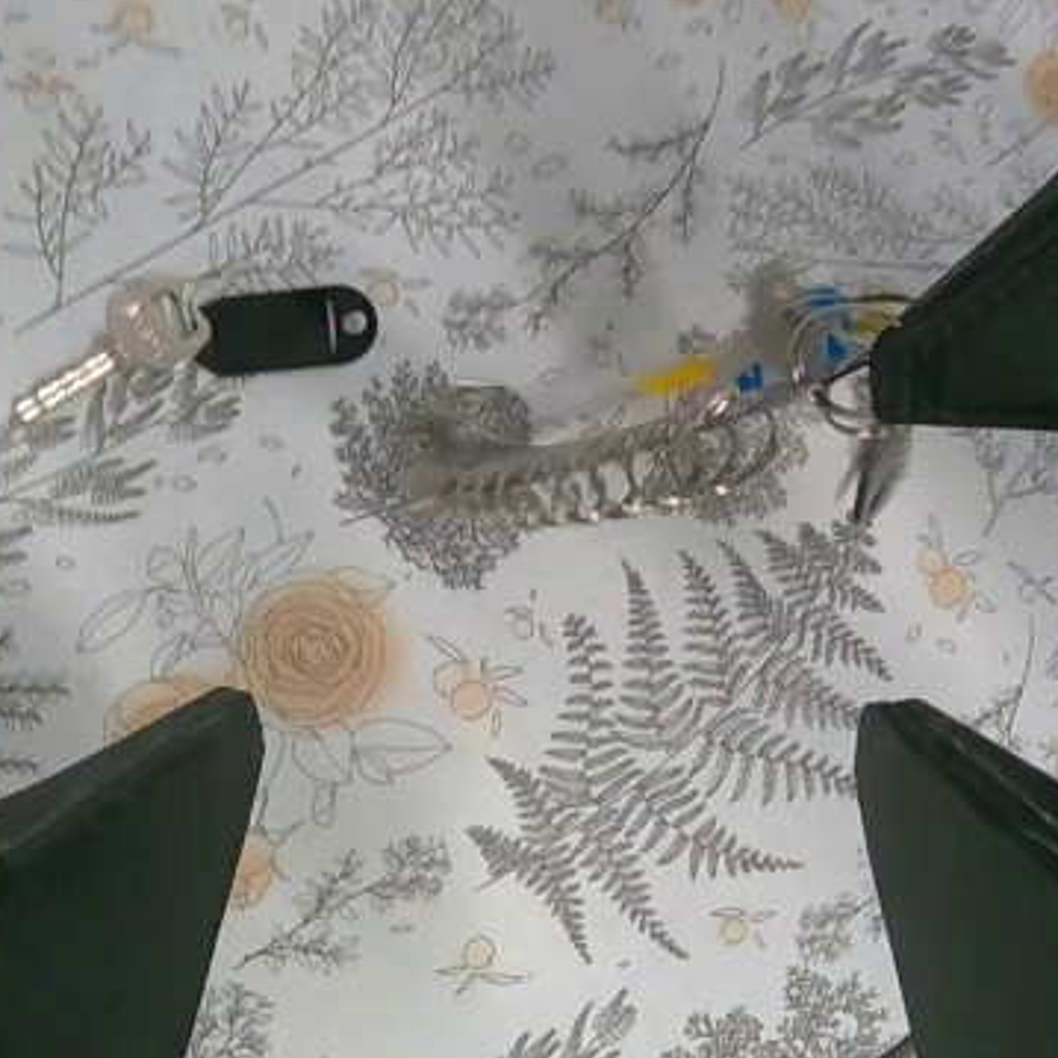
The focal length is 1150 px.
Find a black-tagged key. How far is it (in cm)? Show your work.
Position in the image: (316, 328)
Endpoints: (211, 338), (375, 321)
Span in pixels = sqrt((375 - 211)^2 + (338 - 321)^2) = 165 px
True span: about 4.2 cm
Distance = focal length * true span / span in pixels = 1150 * 4.2 / 165 = 29.3 cm
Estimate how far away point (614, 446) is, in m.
0.324
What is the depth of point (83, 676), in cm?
28.1
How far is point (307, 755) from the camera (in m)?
0.294
